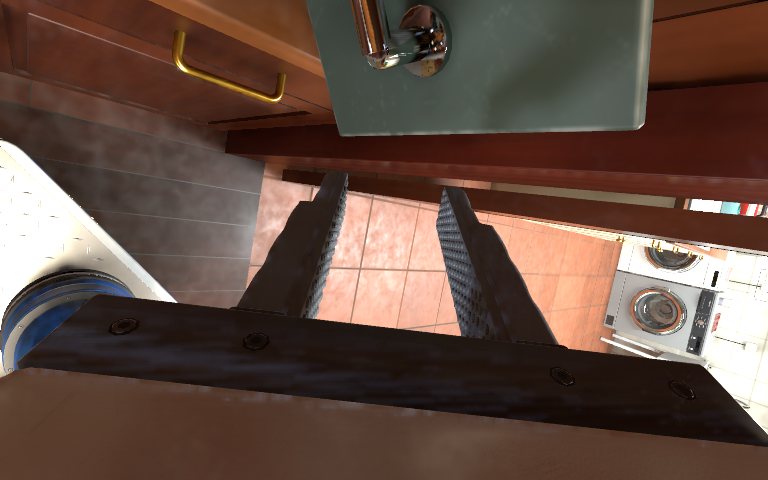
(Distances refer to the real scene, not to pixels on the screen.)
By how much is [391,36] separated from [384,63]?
0.01 meters

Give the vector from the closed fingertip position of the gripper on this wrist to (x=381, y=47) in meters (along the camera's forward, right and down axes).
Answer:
(-0.001, -0.006, -0.082)

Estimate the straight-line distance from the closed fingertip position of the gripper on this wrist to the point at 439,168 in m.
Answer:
0.43

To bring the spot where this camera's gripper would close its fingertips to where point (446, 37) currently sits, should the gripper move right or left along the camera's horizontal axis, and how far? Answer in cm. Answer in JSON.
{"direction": "right", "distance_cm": 3.1}

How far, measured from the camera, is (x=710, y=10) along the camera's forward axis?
36.7 cm

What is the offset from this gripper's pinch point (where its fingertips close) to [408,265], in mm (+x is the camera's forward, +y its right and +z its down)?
(1636, 112, 144)

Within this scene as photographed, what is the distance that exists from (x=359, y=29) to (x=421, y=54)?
42mm

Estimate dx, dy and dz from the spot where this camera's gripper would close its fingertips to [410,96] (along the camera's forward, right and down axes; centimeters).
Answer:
(5.9, 1.3, -7.8)

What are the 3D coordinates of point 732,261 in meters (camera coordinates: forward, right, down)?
(3.695, 3.350, 0.207)

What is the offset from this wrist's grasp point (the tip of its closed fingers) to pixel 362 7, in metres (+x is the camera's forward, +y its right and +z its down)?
(-0.009, -0.016, -0.098)

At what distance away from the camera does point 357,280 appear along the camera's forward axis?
1.64 m

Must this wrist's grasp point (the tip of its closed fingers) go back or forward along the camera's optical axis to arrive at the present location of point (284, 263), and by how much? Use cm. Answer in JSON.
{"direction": "back", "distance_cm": 9.1}

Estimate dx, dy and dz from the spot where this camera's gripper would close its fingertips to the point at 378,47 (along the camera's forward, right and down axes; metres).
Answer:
(-0.002, -0.008, -0.081)

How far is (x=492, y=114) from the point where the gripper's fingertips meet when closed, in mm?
81

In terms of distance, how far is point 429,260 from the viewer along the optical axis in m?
1.94

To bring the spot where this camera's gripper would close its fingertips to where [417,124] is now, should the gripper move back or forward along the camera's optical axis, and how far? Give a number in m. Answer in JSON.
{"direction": "forward", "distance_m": 0.065}

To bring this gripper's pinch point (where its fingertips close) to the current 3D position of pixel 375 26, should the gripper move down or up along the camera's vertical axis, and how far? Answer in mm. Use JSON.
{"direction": "up", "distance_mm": 90}

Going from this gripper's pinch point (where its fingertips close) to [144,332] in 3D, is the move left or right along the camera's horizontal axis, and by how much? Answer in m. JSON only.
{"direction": "left", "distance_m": 0.048}

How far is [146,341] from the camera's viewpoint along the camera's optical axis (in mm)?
68
